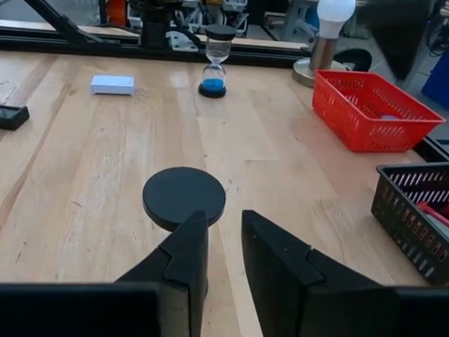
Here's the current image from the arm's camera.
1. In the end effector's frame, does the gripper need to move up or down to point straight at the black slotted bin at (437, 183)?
Move down.
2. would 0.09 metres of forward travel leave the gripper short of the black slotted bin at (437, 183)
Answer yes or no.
yes
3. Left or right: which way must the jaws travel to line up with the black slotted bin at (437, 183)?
Should be right.
